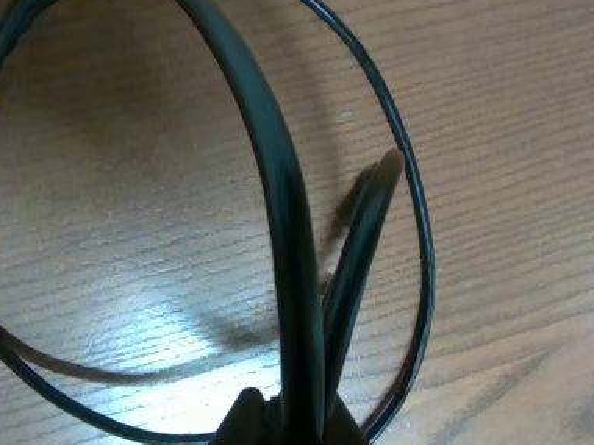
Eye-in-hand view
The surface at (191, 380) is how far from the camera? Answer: 18.8 centimetres
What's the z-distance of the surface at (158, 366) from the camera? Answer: 18.4 centimetres
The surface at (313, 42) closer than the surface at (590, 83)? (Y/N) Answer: Y
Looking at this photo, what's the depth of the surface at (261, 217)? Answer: 19.0 centimetres
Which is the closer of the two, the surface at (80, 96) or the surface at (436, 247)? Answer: the surface at (80, 96)
